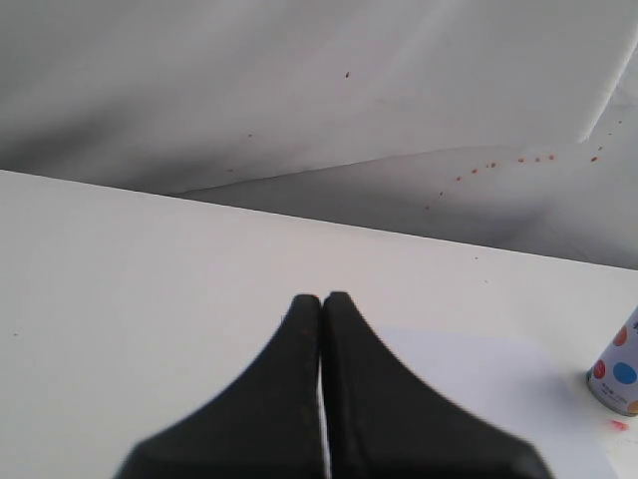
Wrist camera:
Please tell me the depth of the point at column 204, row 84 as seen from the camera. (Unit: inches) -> 26.5 inches
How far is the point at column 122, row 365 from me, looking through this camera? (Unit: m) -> 0.432 meters
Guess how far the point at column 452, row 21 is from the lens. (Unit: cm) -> 64.9 centimeters
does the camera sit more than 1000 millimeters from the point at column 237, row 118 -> No
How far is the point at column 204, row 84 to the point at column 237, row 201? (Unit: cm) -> 20.3 centimeters
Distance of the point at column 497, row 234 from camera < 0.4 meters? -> No
